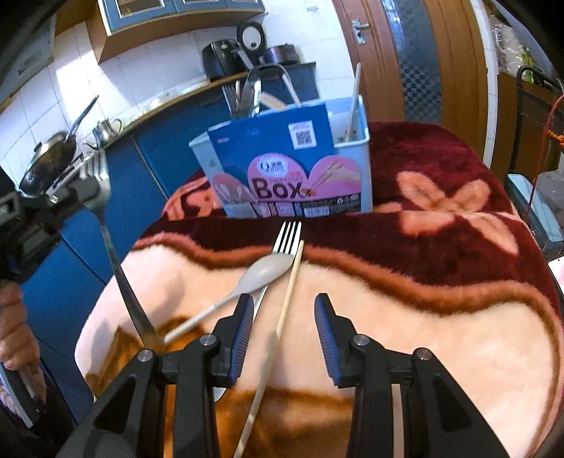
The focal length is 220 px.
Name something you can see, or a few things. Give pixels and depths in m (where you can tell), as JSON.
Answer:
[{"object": "box", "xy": [365, 176], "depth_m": 0.190}, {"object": "wooden chopstick", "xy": [292, 278], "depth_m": 0.176}, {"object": "pan", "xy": [45, 158]}, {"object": "grey spoon", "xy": [266, 268], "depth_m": 0.182}]

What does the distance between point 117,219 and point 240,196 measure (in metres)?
0.583

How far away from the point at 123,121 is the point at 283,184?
115.4 centimetres

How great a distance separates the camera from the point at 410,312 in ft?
0.420

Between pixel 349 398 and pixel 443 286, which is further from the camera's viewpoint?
pixel 443 286

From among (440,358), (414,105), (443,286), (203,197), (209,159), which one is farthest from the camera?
(414,105)

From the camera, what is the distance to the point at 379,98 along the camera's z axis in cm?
101.7

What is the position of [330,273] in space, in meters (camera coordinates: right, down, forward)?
(0.038, 0.024, 0.171)

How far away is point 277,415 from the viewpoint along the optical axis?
105mm

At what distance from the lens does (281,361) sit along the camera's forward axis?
0.434ft

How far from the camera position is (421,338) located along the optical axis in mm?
113

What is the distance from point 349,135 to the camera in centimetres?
20.3

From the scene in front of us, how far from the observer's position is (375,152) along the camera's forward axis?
294 mm

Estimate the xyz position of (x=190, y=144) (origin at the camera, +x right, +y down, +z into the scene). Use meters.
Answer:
(-0.105, -0.114, 0.211)

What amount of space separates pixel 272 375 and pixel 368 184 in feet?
0.621

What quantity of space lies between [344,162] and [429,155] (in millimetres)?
196

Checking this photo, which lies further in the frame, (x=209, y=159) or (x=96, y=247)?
(x=96, y=247)

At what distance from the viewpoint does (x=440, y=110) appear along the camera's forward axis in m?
0.842
